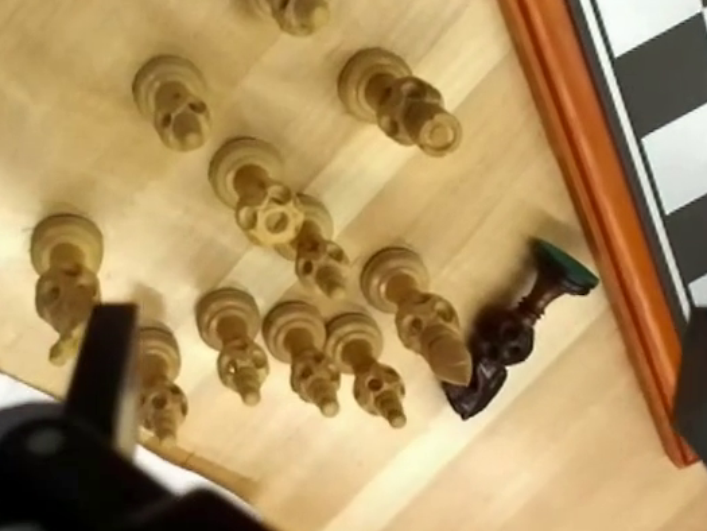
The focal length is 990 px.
Q: the depth at the surface at (457,496)?
A: around 20.1 inches
Q: So how far away from us is the chessboard @ (535,16) in this picture?
A: around 15.6 inches
Q: how far away is the tabletop @ (15,16) from the surface at (432,16)
A: around 6.5 inches
Q: Need depth of the surface at (441,305) from the camera.
A: around 15.9 inches
